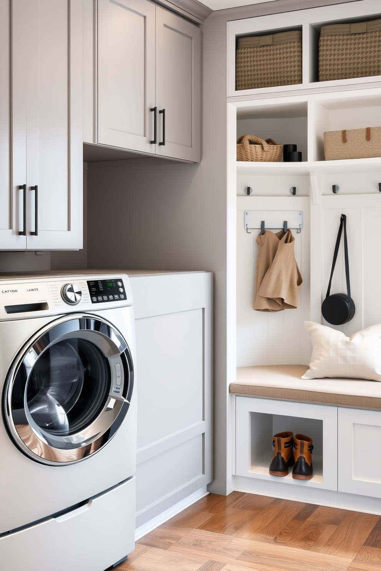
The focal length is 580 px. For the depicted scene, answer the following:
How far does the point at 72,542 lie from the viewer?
1.89 m

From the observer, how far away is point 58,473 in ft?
5.99

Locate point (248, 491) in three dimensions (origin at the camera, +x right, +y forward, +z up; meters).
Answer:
(0.29, 2.91, -1.03)

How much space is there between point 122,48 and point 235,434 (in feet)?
6.09

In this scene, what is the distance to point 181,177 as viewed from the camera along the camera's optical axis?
9.62 feet

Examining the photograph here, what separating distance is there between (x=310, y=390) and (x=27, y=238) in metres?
1.47

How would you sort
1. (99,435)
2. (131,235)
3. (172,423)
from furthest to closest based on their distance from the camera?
(131,235) → (172,423) → (99,435)

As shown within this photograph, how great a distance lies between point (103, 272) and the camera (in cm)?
252

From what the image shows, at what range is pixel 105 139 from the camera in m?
2.28

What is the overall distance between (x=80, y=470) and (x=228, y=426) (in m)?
1.12

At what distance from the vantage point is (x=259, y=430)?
3.05 m

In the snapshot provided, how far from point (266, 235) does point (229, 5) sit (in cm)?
118

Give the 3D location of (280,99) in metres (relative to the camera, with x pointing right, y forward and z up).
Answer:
(0.43, 2.79, 0.89)

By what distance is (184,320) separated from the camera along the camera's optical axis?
265 cm

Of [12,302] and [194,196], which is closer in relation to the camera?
[12,302]

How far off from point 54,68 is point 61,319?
90 cm

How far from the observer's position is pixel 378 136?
9.12ft

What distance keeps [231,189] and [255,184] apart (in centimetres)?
44

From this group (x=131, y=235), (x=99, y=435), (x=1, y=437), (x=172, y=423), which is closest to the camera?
(x=1, y=437)

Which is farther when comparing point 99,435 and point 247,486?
point 247,486

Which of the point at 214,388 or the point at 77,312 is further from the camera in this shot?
the point at 214,388

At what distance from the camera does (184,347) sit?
104 inches

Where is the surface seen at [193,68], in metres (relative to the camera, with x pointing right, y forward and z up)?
(0.02, 2.82, 1.05)
